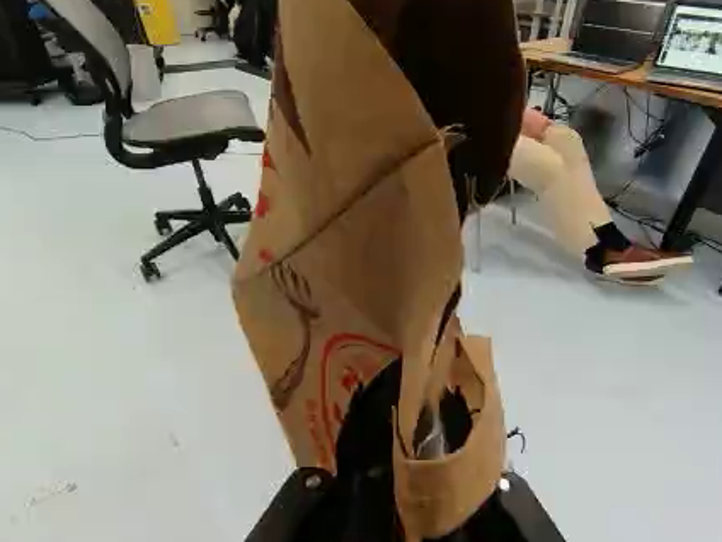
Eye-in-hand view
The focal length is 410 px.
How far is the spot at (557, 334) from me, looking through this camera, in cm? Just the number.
136.9
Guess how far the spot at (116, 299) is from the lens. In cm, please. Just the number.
169.4
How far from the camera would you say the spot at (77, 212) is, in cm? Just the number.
232.7
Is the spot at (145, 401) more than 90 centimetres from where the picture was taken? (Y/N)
Y
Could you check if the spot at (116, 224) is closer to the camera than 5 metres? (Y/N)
Y
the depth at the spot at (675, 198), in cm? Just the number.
189.4
